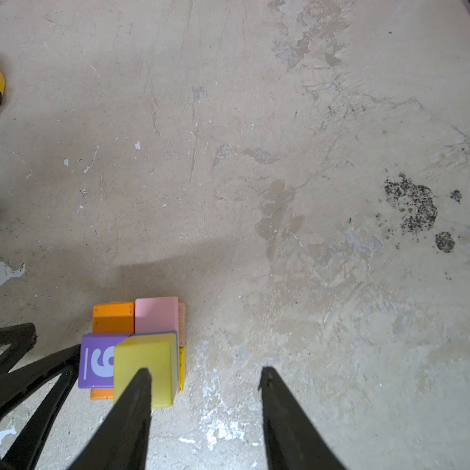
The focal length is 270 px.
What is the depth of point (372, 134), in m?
0.275
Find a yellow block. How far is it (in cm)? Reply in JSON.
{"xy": [149, 351], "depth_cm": 13.9}
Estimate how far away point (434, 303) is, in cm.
23.5
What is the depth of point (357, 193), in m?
0.259
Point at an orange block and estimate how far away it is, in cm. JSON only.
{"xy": [113, 315], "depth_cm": 18.6}
